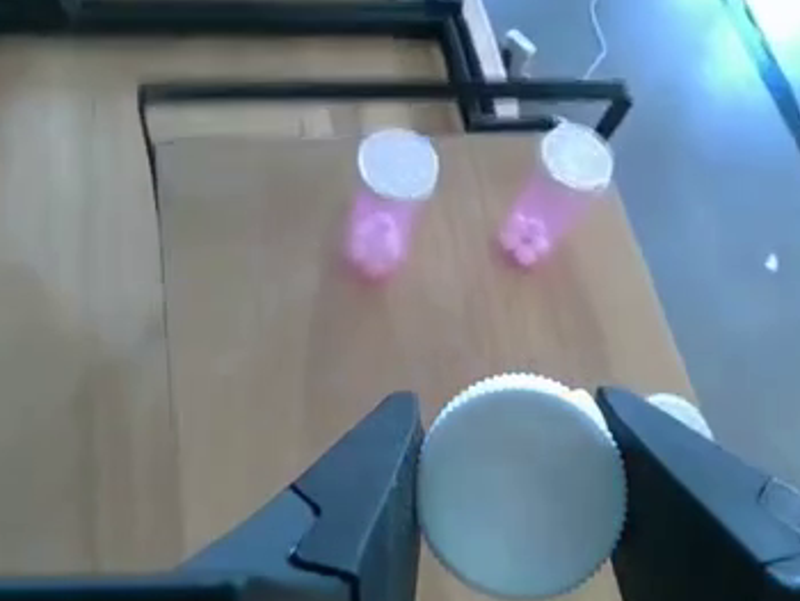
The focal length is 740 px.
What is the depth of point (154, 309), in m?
0.413
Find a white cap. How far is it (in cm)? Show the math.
Pixel: (524, 487)
Opposite edges: (522, 373), (522, 599)
Apparent span = 599 − 373 = 226 px
Actual span ≈ 2.7 cm
Depth = focal length × actual span / apparent span = 740 × 2.7 / 226 = 8.8 cm
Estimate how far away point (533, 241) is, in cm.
29.3
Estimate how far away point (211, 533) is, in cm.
23.1
